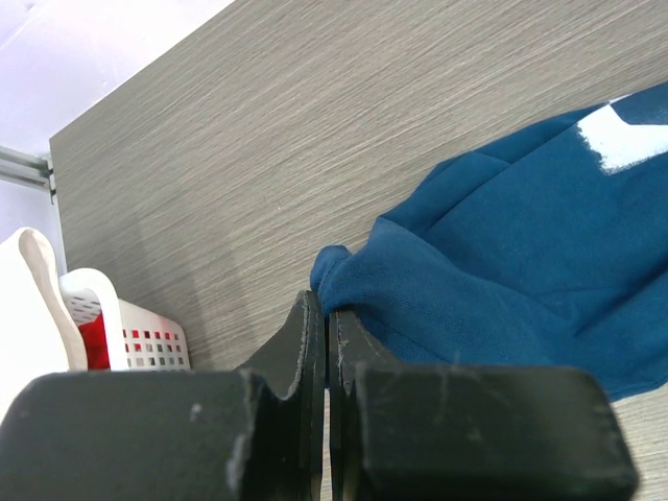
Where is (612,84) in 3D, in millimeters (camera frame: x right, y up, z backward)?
(179, 109, -261)

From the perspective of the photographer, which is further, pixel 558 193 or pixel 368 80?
pixel 368 80

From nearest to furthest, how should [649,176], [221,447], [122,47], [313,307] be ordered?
1. [221,447]
2. [313,307]
3. [649,176]
4. [122,47]

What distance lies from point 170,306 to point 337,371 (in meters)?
0.347

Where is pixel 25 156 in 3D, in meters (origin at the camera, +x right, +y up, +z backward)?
(-0.389, 0.122, -0.509)

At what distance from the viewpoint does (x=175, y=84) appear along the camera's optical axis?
0.422m

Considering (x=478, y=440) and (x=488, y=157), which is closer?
(x=478, y=440)

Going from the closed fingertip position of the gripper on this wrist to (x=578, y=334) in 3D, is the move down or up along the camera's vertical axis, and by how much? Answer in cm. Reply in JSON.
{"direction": "down", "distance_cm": 2.9}

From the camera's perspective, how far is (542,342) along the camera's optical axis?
22.9 cm

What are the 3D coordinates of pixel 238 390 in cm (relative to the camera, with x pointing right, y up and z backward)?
(-0.8, -1.1, -3.3)

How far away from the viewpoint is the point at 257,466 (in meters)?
0.037

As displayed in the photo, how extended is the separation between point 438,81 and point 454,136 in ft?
0.151

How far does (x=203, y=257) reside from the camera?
38.0 centimetres

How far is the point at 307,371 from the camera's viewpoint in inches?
3.13

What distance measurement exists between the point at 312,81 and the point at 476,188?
0.175m

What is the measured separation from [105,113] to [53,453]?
524mm

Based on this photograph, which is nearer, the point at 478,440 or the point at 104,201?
the point at 478,440

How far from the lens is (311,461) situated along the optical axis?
6.4 cm

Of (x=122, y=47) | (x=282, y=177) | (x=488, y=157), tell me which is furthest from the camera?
(x=122, y=47)

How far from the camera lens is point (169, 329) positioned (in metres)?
0.348

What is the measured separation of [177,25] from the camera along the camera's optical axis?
411 millimetres

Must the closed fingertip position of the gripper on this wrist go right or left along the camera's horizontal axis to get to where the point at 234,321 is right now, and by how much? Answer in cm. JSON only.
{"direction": "left", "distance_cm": 8.4}

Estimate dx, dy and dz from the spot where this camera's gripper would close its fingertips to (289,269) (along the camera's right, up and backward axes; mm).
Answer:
(-34, 4, -192)

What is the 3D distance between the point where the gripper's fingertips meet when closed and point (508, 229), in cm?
16.3

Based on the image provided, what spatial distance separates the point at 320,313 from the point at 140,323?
0.241 meters

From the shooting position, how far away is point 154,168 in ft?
1.377

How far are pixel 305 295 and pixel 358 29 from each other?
0.948ft
